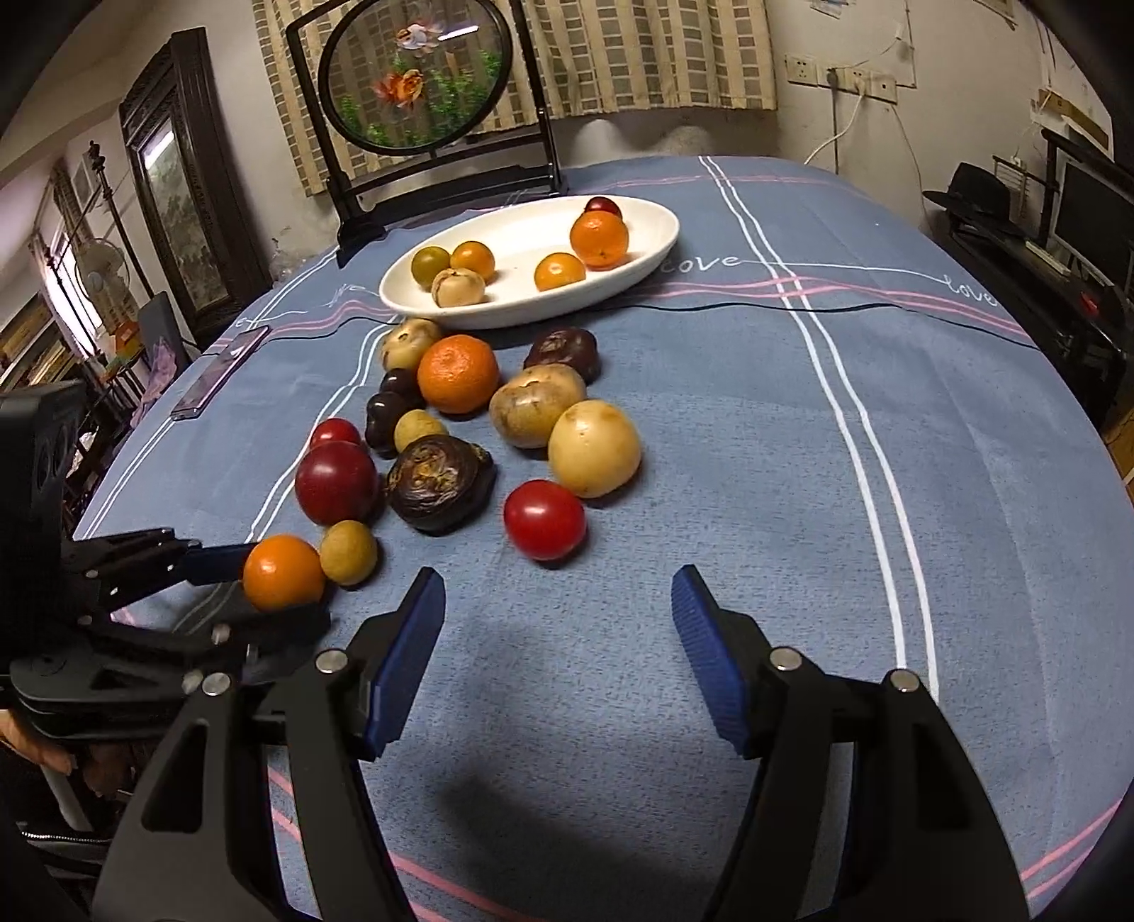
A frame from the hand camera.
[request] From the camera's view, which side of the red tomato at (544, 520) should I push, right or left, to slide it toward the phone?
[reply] right
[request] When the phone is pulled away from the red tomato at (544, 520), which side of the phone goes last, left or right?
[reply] right
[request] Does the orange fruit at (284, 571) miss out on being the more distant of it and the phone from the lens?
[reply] yes
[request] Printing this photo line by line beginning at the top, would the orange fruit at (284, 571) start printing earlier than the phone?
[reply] no
